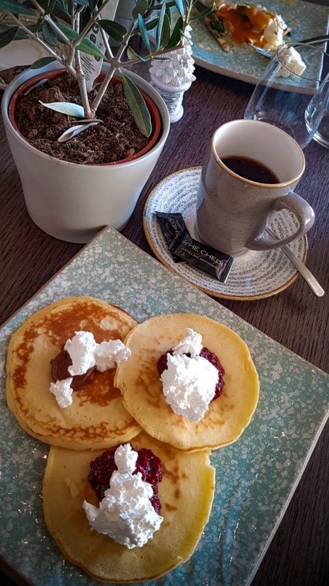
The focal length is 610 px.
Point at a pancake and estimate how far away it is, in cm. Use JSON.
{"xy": [103, 549], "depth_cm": 38.6}
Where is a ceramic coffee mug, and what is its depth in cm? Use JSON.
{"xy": [244, 196], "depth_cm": 47.0}
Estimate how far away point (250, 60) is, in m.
0.68
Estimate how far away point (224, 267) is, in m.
0.52
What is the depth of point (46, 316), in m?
0.45
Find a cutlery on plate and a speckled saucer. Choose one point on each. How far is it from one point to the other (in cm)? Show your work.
Cutlery on plate: pixel (300, 267), depth ≈ 53.2 cm
Speckled saucer: pixel (245, 265), depth ≈ 53.1 cm
Offset across the image ≈ 4.8 cm
Depth offset = 53.2 − 53.1 = 0.1 cm
Total distance = √(offset across the image² + depth offset²) = √(4.8² + 0.1²) = 4.8 cm
